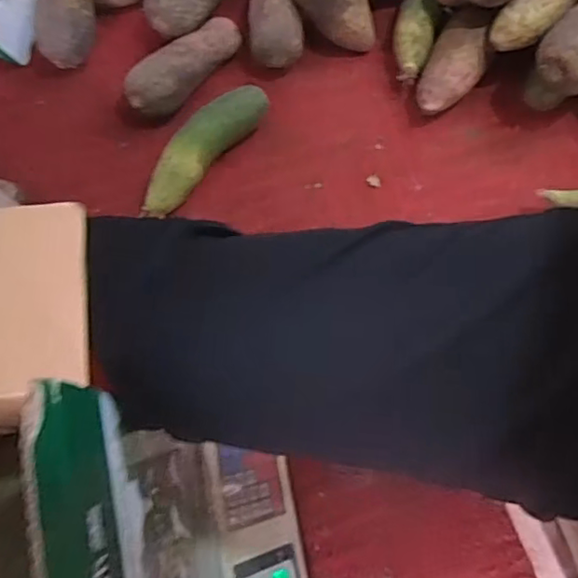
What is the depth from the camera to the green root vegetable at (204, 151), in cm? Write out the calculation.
Opposite edges: (261, 88), (140, 212)
Physical size parallel to the image plane ≈ 20.7 cm
Apparent size = √((261 - 140)² + (212 - 88)²) = 173 px
Focal length ≈ 590 px
Depth = focal length · physical size / apparent size = 590 · 20.7 / 173 = 70.6 cm
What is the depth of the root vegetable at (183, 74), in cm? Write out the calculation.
Opposite edges: (133, 110), (227, 18)
Physical size parallel to the image plane ≈ 16.6 cm
Apparent size = √((227 - 133)² + (110 - 18)²) = 132 px
Depth = focal length · physical size / apparent size = 590 · 16.6 / 132 = 74.2 cm
